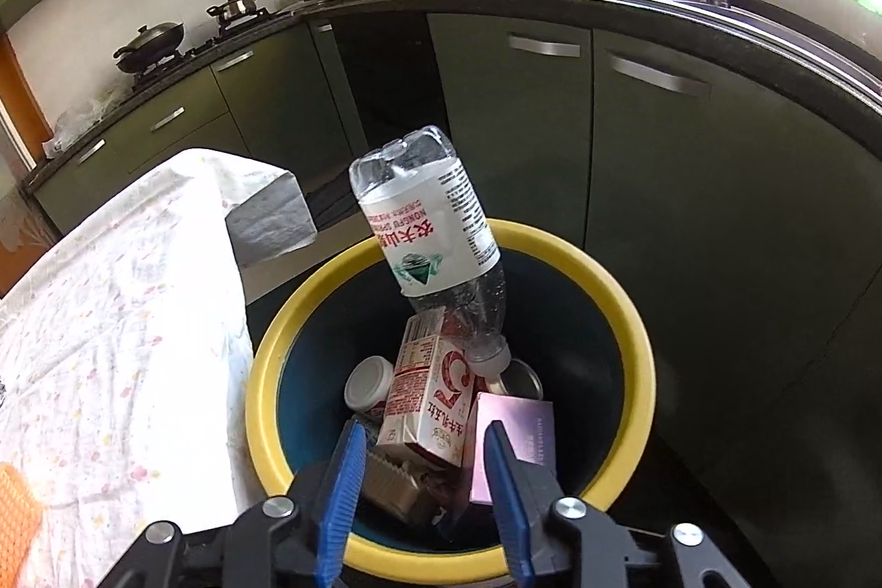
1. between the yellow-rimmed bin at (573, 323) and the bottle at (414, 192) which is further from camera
The yellow-rimmed bin, I'd say.
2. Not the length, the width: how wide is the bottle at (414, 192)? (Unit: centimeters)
About 6.4 centimeters.
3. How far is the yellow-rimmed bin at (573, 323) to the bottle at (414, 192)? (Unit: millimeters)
Around 133 millimeters.
